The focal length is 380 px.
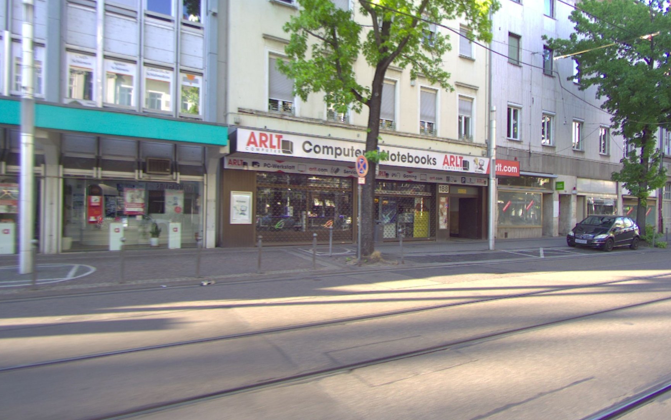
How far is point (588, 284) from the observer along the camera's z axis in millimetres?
8593

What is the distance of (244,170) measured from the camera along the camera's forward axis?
14.0 meters

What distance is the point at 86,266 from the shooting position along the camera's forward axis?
1017 centimetres

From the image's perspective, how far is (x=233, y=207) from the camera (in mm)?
13875

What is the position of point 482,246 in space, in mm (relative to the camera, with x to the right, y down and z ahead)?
(6639, 1593, 17102)

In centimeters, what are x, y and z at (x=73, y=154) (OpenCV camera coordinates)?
(-838, -171, 1201)

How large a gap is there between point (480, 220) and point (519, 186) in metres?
3.82

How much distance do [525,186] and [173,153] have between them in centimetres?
1950

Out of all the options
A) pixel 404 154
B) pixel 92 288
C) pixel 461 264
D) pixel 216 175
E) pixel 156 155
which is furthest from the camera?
pixel 404 154

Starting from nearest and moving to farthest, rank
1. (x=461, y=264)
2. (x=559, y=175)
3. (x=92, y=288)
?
(x=92, y=288) < (x=461, y=264) < (x=559, y=175)

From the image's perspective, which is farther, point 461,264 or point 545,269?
point 461,264

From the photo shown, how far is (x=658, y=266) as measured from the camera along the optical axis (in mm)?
11369

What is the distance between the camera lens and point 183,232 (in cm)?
1533

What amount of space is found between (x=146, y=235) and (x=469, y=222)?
636 inches

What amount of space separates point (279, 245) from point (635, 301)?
36.1 ft

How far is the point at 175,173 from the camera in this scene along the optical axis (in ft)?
43.0

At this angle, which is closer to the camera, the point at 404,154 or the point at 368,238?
the point at 368,238

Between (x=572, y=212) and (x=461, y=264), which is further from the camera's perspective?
(x=572, y=212)

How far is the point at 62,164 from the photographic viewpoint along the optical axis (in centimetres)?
1181

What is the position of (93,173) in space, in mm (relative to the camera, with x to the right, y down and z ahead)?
(-7628, -1114, 11826)

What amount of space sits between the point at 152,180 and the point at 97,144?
76.4 inches

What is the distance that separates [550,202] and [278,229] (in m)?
18.2

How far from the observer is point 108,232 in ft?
40.5
